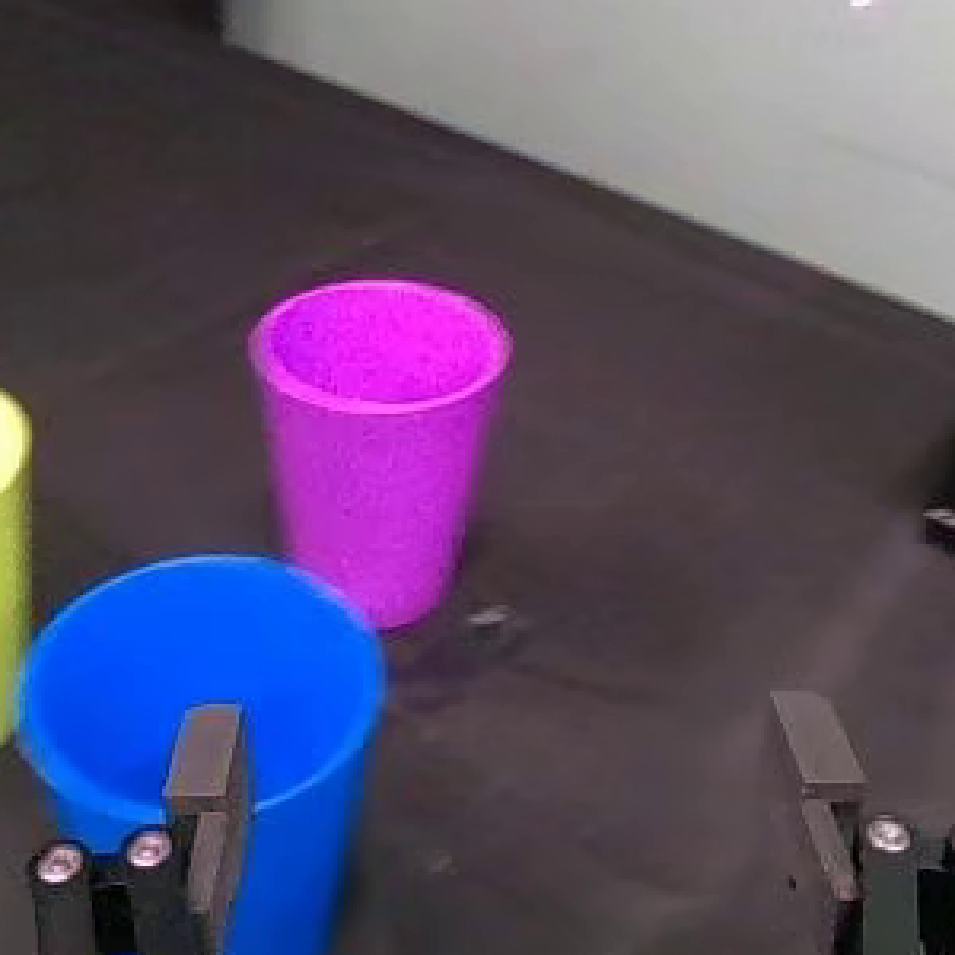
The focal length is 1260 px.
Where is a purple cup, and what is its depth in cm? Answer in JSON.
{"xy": [383, 374], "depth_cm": 36.2}
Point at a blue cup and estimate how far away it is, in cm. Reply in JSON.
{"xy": [183, 631], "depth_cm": 25.7}
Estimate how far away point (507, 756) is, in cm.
31.8
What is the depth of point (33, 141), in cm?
61.6
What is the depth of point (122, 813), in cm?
20.0
